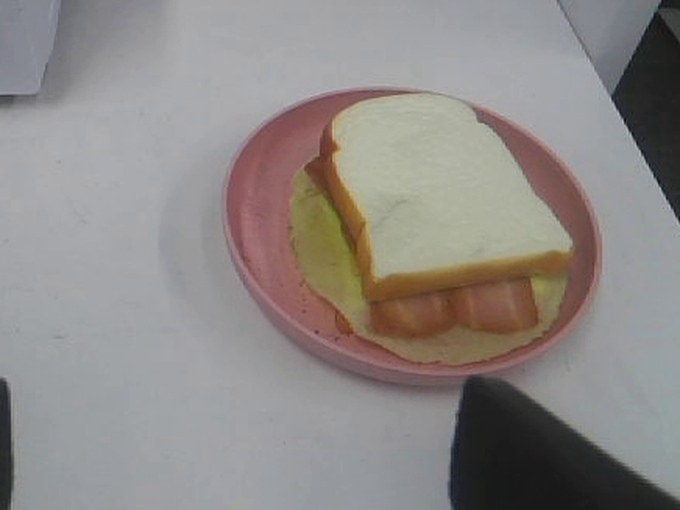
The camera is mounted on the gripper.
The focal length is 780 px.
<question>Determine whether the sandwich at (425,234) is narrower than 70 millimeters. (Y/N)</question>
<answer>N.</answer>
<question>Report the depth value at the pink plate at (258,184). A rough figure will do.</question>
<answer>I'd estimate 468 millimeters.</answer>
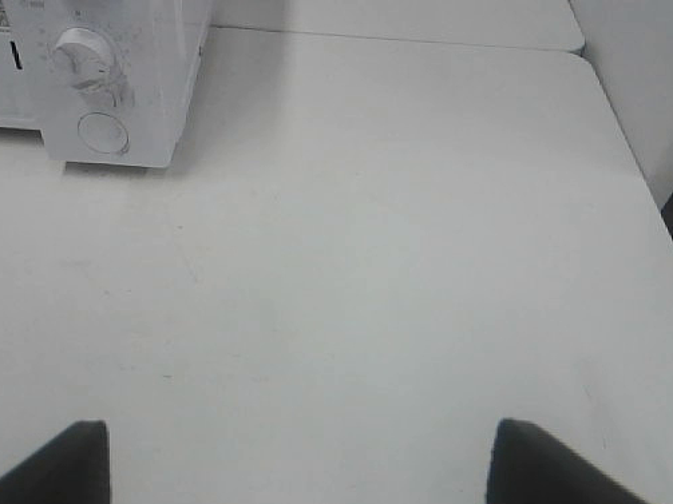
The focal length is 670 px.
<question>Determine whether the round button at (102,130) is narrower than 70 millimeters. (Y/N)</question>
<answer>Y.</answer>
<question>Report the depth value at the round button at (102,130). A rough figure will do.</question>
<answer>I'd estimate 491 millimeters.</answer>
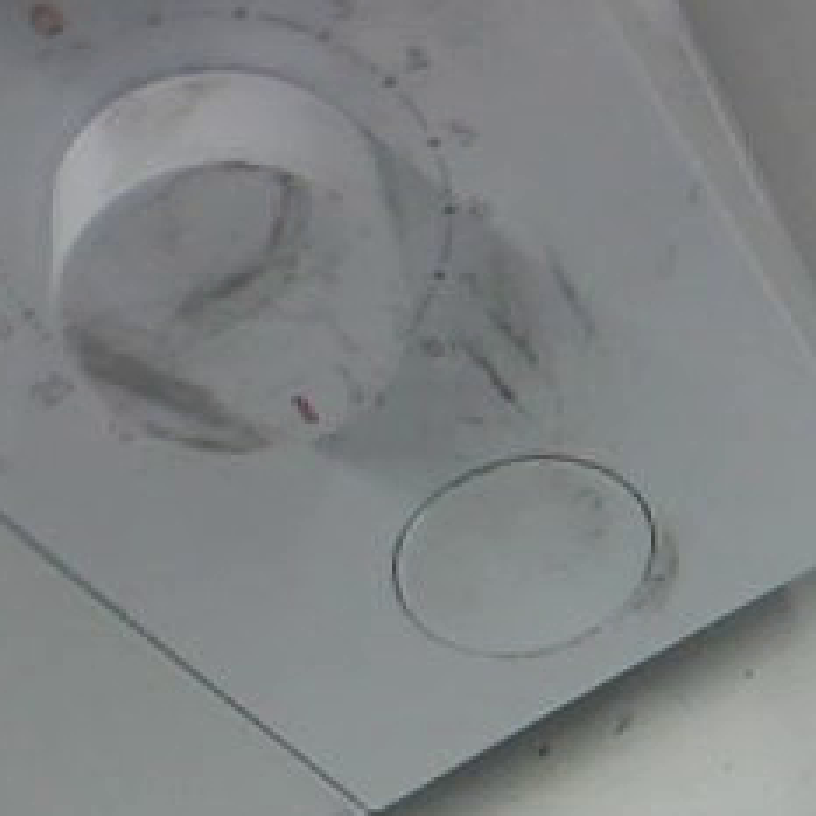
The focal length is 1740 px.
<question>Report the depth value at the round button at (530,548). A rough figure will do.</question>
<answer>I'd estimate 234 millimeters.</answer>
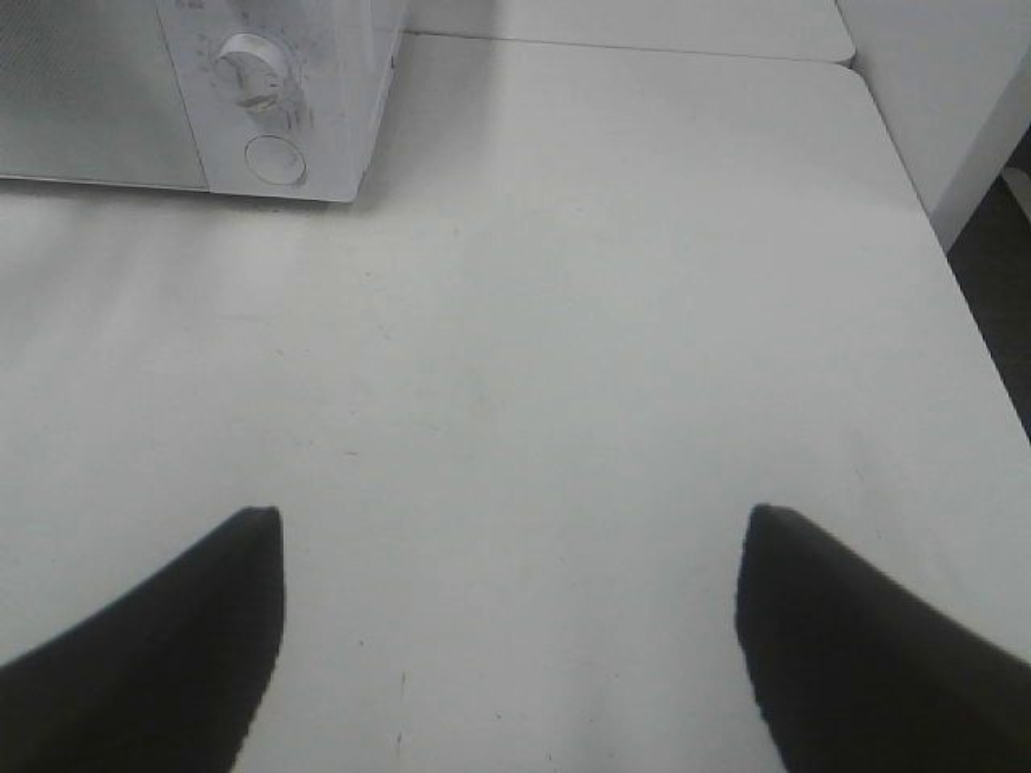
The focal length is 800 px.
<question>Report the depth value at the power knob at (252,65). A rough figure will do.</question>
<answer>I'd estimate 425 millimeters.</answer>
